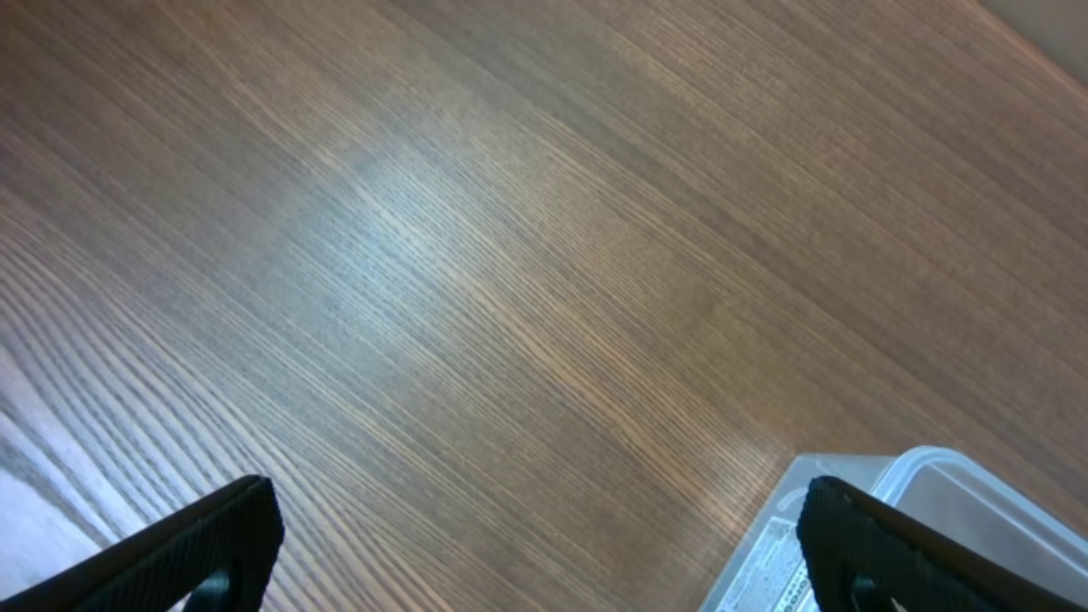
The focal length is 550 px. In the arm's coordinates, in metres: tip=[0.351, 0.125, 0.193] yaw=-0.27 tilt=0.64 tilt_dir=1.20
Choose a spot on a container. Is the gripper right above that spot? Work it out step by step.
Container: at (1041, 560)
Spot straight below the gripper: (514, 439)
Error right in the image ≈ 0.301 m
Error up in the image ≈ -0.067 m
Image right, in the arm's axes = (cos(yaw), sin(yaw)) = (cos(-0.27), sin(-0.27)) = (0.964, -0.267)
Image up, in the arm's axes = (-sin(yaw), cos(yaw)) = (0.267, 0.964)
Move = error right * image right + error up * image up = 0.301 * (0.964, -0.267) + (-0.067) * (0.267, 0.964) = (0.272, -0.145) m
New position = tip + move = (0.351, 0.125) + (0.272, -0.145) = (0.623, -0.020) m
Length of the move = sqrt(0.272^2 + (-0.145)^2) = 0.308 m
Lined up (within 0.02 m)? 0.308 >= 0.02, so no
